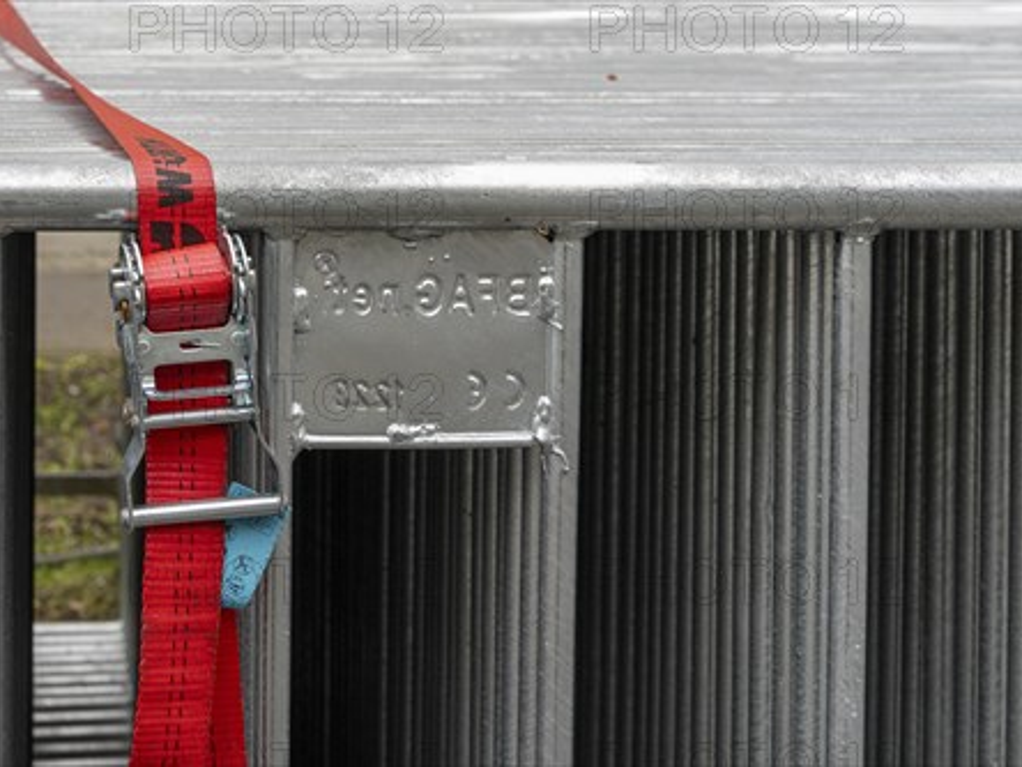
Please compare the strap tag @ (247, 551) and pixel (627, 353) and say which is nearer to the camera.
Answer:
the strap tag @ (247, 551)
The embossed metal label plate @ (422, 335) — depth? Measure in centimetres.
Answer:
about 119.7 cm
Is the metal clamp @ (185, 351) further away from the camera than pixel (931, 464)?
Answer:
no
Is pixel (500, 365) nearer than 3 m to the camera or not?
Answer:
yes
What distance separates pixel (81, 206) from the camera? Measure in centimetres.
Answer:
about 118.0 cm
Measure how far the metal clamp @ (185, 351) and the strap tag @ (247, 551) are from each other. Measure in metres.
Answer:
about 0.091 m
